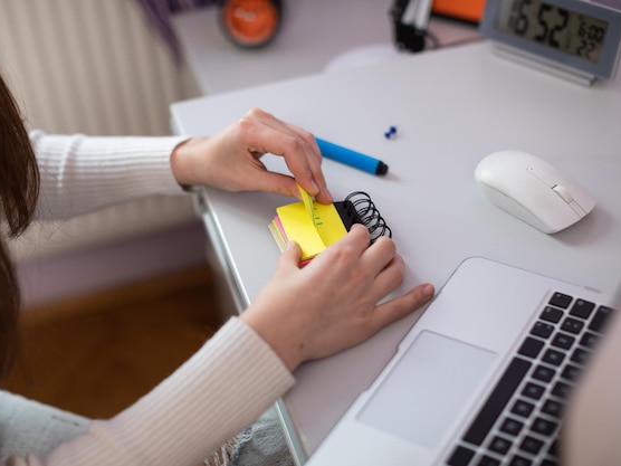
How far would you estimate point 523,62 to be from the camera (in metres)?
0.97

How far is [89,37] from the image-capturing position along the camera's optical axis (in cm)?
140

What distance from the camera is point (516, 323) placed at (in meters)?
0.63

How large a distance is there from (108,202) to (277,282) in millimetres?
370

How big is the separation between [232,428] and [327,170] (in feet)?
1.02

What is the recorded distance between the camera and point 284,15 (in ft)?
4.22

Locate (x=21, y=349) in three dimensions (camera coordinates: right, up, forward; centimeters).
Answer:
(-26, -11, 67)

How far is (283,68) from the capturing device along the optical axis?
1184 mm

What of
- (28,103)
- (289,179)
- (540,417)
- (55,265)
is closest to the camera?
(540,417)

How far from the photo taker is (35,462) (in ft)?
2.02

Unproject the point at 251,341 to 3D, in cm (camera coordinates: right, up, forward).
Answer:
(-5, -9, 62)

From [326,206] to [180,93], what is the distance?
87 centimetres

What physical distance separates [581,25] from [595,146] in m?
0.17

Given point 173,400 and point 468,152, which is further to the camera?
point 468,152

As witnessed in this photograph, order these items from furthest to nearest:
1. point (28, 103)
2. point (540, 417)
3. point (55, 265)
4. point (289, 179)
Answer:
point (55, 265), point (28, 103), point (289, 179), point (540, 417)

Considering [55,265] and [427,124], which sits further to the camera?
[55,265]

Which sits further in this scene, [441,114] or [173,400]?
[441,114]

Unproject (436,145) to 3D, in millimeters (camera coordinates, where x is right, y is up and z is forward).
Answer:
(144, 100, 843)

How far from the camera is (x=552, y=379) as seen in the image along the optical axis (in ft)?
1.87

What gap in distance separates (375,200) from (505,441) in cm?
31

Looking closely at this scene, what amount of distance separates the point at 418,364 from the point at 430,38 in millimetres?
664

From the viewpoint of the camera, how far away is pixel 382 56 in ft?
3.81

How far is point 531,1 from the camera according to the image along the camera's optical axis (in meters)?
0.93
